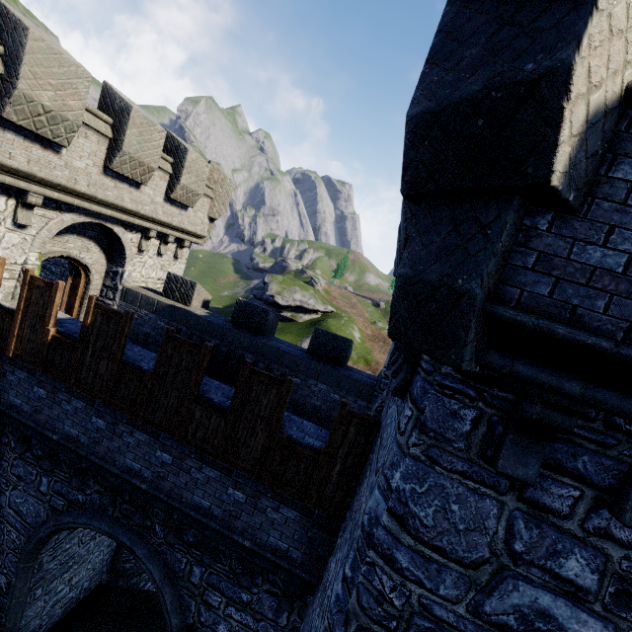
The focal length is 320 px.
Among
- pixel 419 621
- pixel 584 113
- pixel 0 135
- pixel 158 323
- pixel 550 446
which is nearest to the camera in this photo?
pixel 584 113

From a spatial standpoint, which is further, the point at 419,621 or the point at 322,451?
the point at 322,451

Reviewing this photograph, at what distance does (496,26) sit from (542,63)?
660 mm

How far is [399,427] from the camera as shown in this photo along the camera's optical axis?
11.9 feet

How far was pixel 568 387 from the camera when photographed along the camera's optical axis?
242cm

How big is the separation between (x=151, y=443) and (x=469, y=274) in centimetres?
754

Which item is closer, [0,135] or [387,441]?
[387,441]

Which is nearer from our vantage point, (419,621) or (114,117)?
(419,621)

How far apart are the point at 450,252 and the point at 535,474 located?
2.04m

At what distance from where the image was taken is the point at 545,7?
2020mm

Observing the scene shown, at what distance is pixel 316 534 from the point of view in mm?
6234

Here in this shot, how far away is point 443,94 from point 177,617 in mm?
11249

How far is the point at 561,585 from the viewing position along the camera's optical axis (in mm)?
2865

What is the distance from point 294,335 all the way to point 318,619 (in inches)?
1721

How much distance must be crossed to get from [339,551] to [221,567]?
419 cm

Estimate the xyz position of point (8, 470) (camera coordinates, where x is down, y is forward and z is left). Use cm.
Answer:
(435, 889, 865)

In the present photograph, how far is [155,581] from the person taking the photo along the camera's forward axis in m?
7.60

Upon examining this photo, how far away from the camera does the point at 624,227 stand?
88.5 inches

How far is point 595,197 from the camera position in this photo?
228 centimetres

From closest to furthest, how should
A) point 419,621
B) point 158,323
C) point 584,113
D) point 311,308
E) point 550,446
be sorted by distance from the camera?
point 584,113
point 550,446
point 419,621
point 158,323
point 311,308

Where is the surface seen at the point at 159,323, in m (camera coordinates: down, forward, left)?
(0.26, 11.23, 5.56)

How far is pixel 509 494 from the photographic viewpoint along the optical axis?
294 centimetres

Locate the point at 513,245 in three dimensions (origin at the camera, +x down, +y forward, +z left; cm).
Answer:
(-54, 241, -150)
